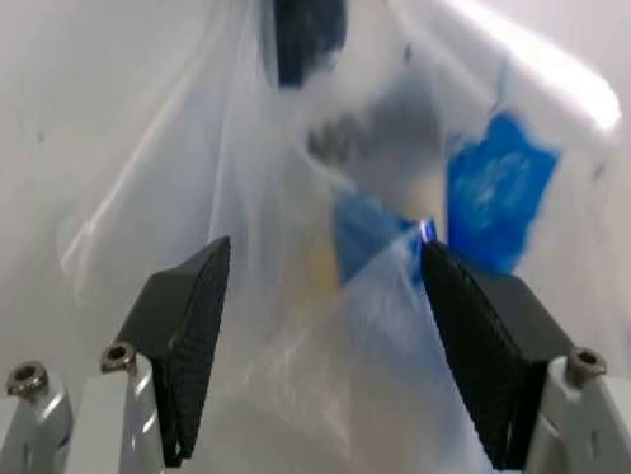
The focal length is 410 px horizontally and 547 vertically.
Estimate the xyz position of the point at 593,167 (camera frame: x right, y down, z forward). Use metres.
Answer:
(0.245, -0.046, 0.378)

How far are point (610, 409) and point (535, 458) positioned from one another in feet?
0.08

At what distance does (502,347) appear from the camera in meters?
0.10

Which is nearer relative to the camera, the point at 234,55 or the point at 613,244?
the point at 234,55

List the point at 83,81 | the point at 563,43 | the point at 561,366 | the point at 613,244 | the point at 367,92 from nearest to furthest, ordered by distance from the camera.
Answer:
the point at 561,366 → the point at 83,81 → the point at 367,92 → the point at 563,43 → the point at 613,244

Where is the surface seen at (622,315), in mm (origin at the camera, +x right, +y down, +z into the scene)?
(409, 79, 564)

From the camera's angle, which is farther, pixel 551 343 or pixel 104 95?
pixel 104 95

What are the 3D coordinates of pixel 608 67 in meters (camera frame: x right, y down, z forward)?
(0.223, -0.096, 0.330)

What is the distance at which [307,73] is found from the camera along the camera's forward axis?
0.22 meters

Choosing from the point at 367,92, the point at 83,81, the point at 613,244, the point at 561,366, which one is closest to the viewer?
the point at 561,366

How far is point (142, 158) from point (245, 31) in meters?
0.07

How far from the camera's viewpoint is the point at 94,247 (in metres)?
0.20

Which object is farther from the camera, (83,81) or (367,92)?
(367,92)

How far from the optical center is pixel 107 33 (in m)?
0.17

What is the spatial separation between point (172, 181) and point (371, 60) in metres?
0.12

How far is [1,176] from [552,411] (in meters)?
0.21

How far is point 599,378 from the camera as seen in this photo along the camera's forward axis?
0.08 metres

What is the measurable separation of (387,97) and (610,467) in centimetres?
19.6

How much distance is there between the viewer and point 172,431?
9.1 cm

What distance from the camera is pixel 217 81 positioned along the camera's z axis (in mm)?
200

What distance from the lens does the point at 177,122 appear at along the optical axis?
7.82 inches

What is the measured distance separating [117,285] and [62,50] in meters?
0.09

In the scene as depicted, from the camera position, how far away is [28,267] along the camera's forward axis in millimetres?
192
